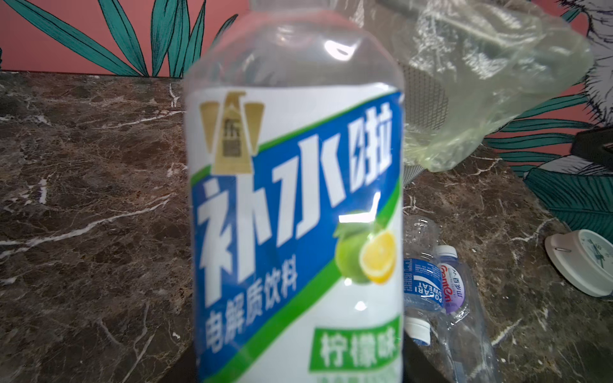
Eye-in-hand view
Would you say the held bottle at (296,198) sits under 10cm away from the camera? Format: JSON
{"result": true}

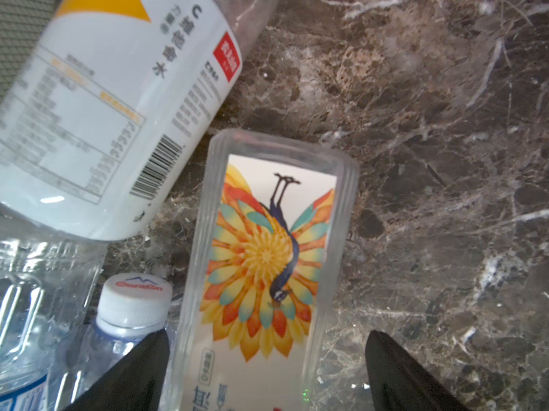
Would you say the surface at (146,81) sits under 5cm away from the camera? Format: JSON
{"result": false}

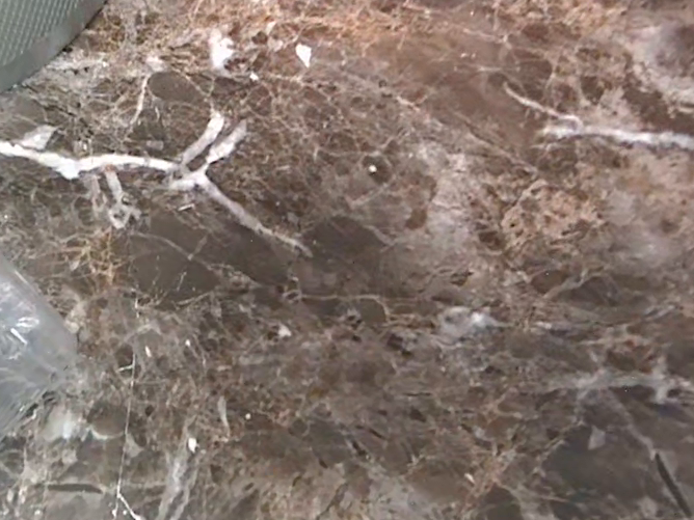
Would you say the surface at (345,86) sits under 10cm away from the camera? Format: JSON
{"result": false}

